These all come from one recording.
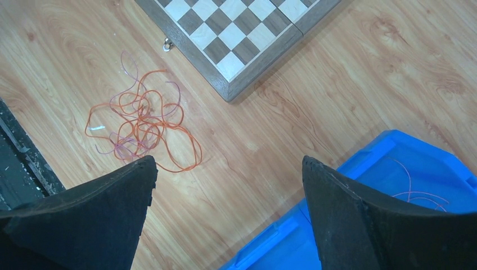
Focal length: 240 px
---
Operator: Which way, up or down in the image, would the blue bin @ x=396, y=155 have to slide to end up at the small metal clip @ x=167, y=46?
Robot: up
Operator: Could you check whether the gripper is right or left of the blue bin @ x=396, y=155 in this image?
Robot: left
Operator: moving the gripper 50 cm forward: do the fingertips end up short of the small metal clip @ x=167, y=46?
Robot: no
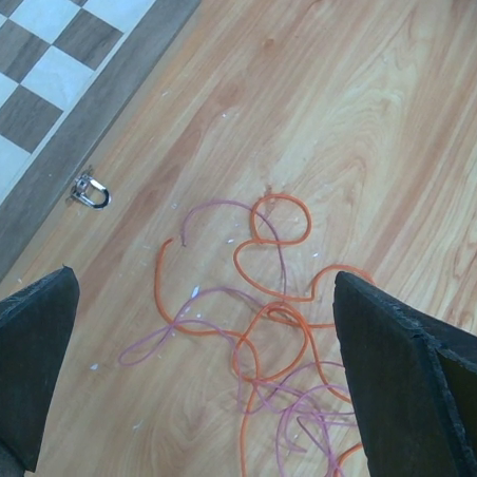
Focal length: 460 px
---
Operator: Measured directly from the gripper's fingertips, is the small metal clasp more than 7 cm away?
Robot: yes
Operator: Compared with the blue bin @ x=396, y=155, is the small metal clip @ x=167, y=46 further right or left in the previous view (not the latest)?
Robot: left
